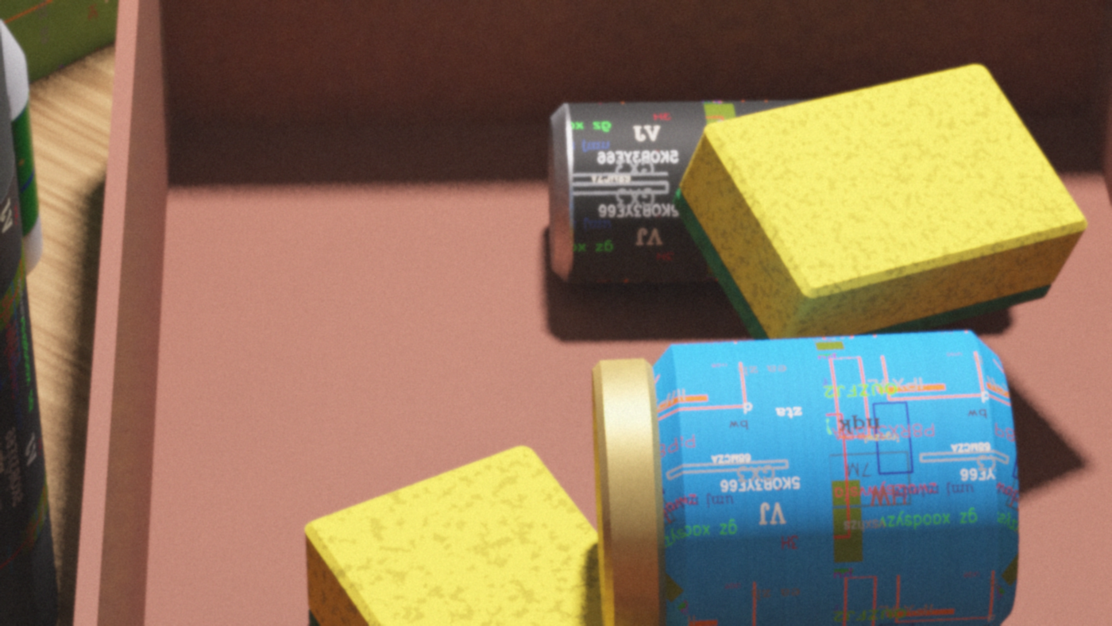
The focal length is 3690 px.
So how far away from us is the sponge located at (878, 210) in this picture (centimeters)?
100.3 cm
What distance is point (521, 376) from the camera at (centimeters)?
107.2 cm
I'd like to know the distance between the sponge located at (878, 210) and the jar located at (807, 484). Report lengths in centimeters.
13.6 cm
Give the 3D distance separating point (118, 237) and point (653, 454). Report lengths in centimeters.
15.0 cm
